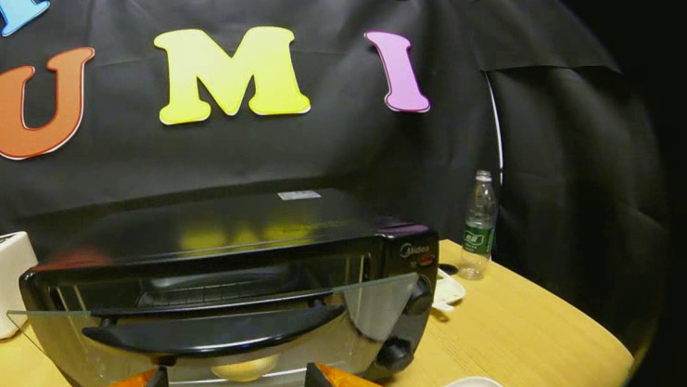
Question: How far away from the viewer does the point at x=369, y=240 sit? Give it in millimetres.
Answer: 202 millimetres

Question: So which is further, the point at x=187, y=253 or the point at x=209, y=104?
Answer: The point at x=209, y=104

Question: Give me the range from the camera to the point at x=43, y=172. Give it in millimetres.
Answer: 362 millimetres

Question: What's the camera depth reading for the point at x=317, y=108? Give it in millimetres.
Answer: 634 millimetres

